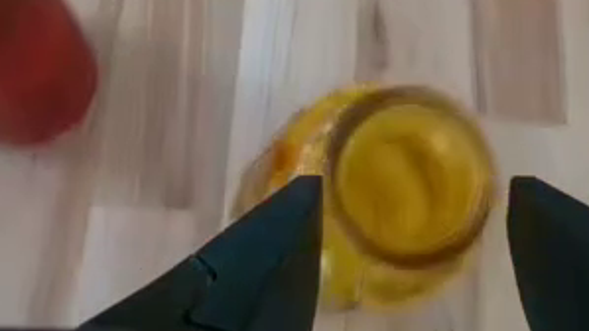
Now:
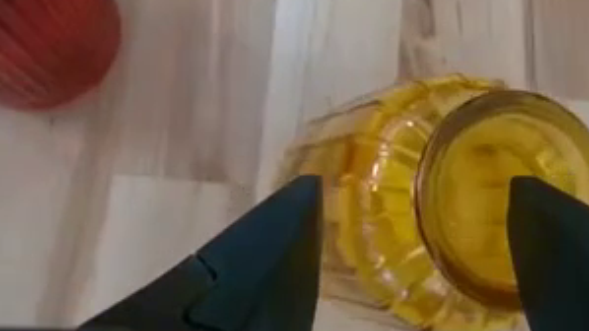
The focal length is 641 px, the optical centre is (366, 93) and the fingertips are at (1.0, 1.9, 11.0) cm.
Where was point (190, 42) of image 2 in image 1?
[161, 82]
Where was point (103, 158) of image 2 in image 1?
[82, 188]
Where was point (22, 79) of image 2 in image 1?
[5, 121]
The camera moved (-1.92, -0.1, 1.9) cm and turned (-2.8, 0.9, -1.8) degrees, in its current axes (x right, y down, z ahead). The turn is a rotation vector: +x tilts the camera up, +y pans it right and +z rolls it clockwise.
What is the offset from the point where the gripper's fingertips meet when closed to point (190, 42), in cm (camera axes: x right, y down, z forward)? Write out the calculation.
In image 1: (161, 82)
Lens distortion: small
With the camera's turn undone = (161, 82) rotated by (2.8, -0.9, 1.8) degrees = (150, 44)
Shift in x = 150 - 190 = -40 px
Pixels from centre = 150 - 366 = -216 px
Depth = (focal length × move right - pixels from centre × move ahead) / shift = (641 × (-1.92) - (-216) × 1.9) / (-40) = (-1230.72 - (-410.4)) / (-40) = -820.32 / (-40) = 20.5 cm
Right of the camera = (x - centre x) × depth / focal length = (190 - 366) × 20.5 / 641 = -5.6 cm
Down from the camera = (y - centre y) × depth / focal length = (42 - 93) × 20.5 / 641 = -1.6 cm
Offset = (right, down, depth) - fingertips = (-5.6, -1.6, 20.5) - (1.0, 1.9, 11.0) = (-6.6, -3.5, 9.5) cm
Would the fingertips close on that exact spot? no
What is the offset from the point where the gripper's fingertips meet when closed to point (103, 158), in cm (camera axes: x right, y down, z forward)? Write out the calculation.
In image 1: (82, 188)
Lens distortion: small
With the camera's turn undone = (82, 188) rotated by (2.8, -0.9, 1.8) degrees = (69, 148)
Shift in x = 69 - 103 = -34 px
Pixels from centre = 69 - 366 = -297 px
Depth = (focal length × move right - pixels from centre × move ahead) / shift = (641 × (-1.92) - (-297) × 1.9) / (-34) = (-1230.72 - (-564.3)) / (-34) = -666.42 / (-34) = 19.6 cm
Right of the camera = (x - centre x) × depth / focal length = (103 - 366) × 19.6 / 641 = -8.0 cm
Down from the camera = (y - centre y) × depth / focal length = (158 - 93) × 19.6 / 641 = 2.0 cm
Offset = (right, down, depth) - fingertips = (-8.0, 2.0, 19.6) - (1.0, 1.9, 11.0) = (-9.0, 0.1, 8.6) cm
Would the fingertips close on that exact spot? no
